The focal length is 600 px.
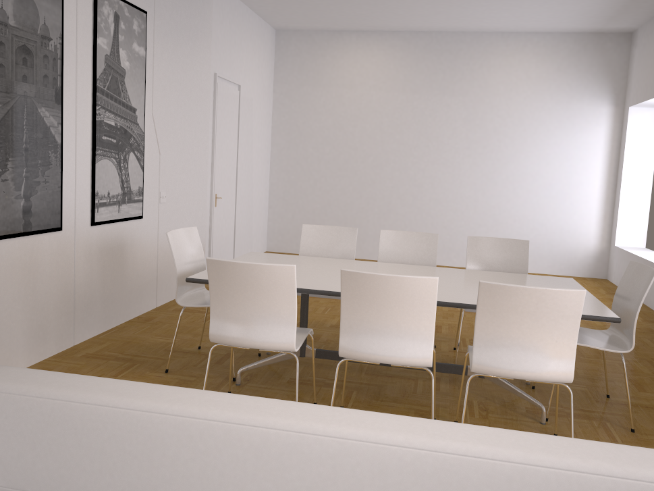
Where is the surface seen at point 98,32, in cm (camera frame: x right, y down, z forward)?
(-169, -158, 439)

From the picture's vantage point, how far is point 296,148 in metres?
9.44

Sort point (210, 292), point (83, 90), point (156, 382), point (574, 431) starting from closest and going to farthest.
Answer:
point (210, 292) < point (574, 431) < point (156, 382) < point (83, 90)

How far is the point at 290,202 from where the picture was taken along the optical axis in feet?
31.4

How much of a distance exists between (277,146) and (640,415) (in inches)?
272

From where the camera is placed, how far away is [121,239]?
16.4ft

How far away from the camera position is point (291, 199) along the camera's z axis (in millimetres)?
9557

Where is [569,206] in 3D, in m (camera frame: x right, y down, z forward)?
(3.55, -0.57, 8.75)

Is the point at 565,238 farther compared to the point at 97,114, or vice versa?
the point at 565,238

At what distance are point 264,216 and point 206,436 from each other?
26.9 ft

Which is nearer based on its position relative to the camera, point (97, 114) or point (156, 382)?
point (156, 382)

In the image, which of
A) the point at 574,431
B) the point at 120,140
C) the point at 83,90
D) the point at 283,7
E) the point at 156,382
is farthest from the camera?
the point at 283,7

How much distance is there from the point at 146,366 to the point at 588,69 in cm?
741

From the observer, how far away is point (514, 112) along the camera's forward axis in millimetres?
8738

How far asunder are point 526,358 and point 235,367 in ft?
6.86

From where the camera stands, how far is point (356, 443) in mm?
1290

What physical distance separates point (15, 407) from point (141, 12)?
4.30 m

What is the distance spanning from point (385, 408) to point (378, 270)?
98cm

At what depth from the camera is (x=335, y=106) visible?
9242 mm

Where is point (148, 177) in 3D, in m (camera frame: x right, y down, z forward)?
(-1.60, -0.61, 5.35)

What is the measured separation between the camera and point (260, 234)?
30.6ft

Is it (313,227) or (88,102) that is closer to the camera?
(88,102)

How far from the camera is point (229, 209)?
7.83 m
